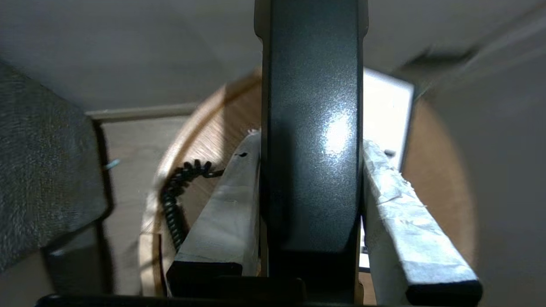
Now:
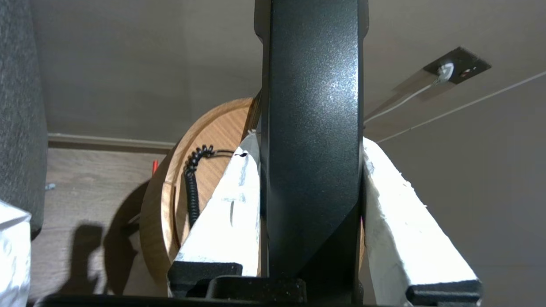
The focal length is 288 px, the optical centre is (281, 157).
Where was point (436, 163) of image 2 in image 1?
out of view
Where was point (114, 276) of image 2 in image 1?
hidden
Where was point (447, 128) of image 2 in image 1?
out of view
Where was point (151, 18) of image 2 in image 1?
out of view
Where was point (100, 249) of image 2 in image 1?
hidden
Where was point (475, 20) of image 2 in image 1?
out of view
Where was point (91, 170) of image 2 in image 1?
[148, 141]
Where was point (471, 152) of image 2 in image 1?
out of view
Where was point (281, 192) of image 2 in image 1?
moved
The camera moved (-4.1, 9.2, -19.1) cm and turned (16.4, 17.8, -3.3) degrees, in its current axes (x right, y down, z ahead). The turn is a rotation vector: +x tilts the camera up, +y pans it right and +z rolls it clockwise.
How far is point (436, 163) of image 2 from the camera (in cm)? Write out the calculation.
Same point in image 1: out of view, so can't triangulate
Depth ≈ 96.8 cm
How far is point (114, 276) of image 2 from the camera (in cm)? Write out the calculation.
Same point in image 1: hidden, so can't triangulate
Depth ≈ 75.7 cm
